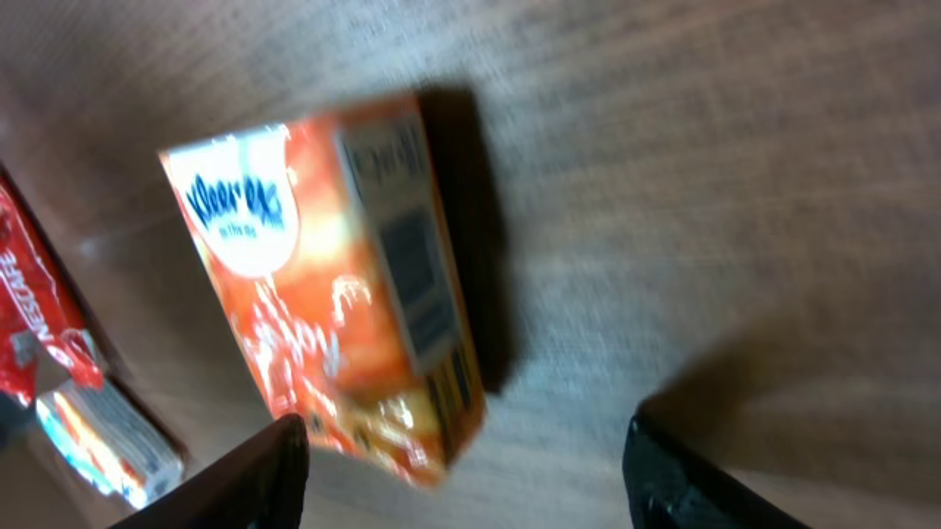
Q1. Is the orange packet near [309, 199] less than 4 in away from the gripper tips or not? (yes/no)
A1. yes

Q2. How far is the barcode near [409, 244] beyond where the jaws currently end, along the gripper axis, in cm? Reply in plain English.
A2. Looking down the gripper's axis, the fingertips are behind the barcode near [409, 244] by 0.7 cm.

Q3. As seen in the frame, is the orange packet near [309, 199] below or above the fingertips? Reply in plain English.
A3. The orange packet near [309, 199] appears above the fingertips in the frame.

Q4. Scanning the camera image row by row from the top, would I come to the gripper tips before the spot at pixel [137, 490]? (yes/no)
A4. Yes.

